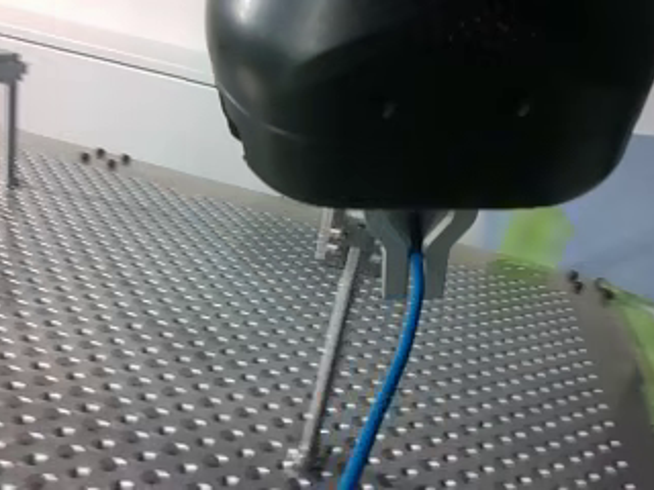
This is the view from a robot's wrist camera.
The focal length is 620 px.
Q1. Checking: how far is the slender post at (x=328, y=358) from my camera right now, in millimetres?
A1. 279

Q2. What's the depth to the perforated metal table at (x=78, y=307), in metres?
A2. 0.40

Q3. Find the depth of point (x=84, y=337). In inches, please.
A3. 14

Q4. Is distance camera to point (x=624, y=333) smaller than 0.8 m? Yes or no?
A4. Yes

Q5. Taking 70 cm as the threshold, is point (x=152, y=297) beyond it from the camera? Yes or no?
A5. No

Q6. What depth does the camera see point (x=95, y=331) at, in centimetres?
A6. 37

